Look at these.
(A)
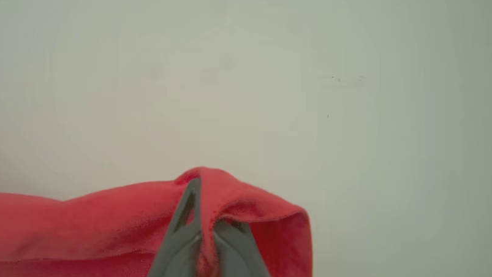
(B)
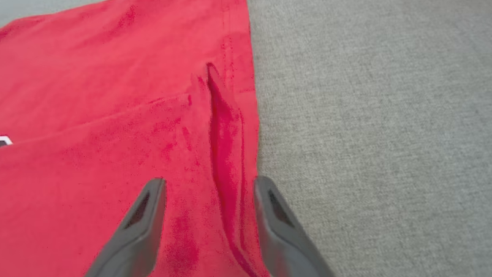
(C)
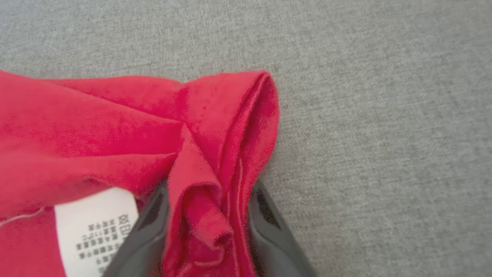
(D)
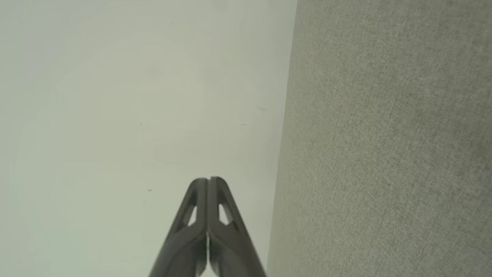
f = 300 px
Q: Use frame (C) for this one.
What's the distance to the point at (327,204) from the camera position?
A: 0.100 metres
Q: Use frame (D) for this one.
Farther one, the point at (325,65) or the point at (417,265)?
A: The point at (325,65)
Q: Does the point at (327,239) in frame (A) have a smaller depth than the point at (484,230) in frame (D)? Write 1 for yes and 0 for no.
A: 0
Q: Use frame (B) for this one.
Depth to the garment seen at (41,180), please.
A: 0.150 metres
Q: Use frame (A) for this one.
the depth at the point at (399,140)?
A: 0.297 metres
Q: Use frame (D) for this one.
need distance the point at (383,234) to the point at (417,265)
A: 0.031 metres
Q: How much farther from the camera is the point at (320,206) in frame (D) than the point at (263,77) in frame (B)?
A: 0.107 metres
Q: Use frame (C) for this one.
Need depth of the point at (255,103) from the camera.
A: 0.114 metres
